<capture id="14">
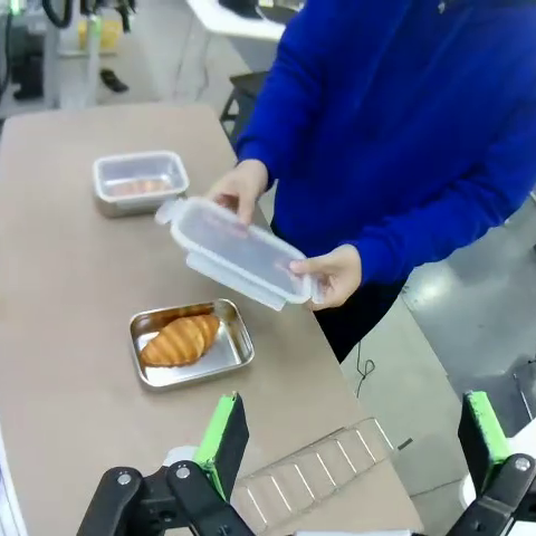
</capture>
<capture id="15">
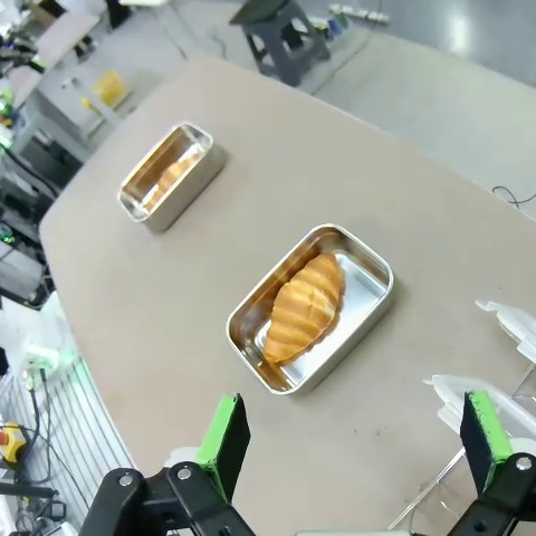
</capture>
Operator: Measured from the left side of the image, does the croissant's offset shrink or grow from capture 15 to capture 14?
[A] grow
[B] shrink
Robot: B
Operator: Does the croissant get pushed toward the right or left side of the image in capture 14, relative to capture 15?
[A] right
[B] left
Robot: B
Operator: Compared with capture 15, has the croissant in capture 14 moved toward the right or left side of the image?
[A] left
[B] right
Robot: A
